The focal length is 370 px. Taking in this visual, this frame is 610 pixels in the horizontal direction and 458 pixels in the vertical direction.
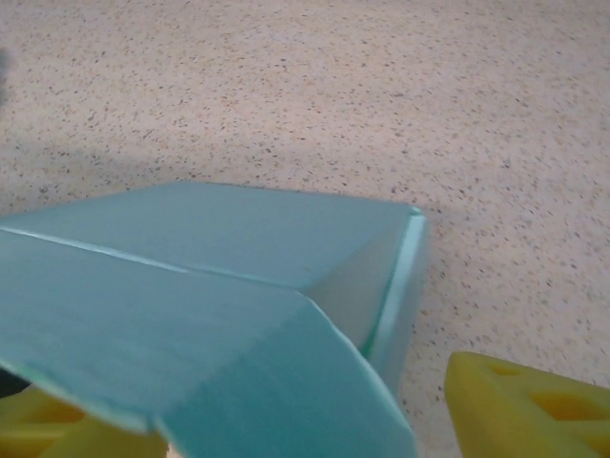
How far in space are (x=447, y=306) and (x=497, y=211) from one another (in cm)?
8.1

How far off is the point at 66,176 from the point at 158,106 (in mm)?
91

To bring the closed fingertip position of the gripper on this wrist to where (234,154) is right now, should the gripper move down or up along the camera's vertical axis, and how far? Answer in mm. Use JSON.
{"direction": "up", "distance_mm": 94}

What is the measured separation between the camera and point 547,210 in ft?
0.830

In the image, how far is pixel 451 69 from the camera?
0.324 m

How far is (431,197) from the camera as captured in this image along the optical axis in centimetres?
26.1

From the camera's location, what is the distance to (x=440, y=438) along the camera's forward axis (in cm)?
19.0

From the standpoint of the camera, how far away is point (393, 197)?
26.1 centimetres

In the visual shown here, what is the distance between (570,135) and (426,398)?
0.231 meters

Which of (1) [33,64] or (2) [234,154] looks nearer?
(2) [234,154]

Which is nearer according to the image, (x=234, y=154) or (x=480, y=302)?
(x=480, y=302)

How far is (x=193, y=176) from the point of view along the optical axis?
0.274 metres

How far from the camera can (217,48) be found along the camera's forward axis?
345 millimetres

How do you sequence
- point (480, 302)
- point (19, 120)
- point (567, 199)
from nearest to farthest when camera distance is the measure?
1. point (480, 302)
2. point (567, 199)
3. point (19, 120)

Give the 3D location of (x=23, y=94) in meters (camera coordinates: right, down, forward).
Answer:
(-0.247, -0.120, 0.322)

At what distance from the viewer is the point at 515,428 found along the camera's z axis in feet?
0.210

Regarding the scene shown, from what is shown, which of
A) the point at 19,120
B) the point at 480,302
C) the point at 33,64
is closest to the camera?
the point at 480,302

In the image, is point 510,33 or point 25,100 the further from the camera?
point 510,33

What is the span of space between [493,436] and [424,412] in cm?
13.8

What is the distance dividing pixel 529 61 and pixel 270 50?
232 millimetres

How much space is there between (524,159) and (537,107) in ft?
0.195

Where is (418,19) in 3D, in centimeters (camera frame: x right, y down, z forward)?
(10.9, -20.7, 35.9)

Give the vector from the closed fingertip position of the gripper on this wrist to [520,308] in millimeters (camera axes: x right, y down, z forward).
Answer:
(127, 11, 128)

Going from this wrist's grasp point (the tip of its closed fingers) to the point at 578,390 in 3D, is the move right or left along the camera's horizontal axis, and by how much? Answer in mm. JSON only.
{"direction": "right", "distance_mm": 50}

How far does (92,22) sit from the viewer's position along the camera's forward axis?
0.370m

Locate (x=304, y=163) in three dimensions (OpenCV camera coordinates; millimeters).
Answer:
(-1, -51, 277)

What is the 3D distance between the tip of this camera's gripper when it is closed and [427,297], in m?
0.151
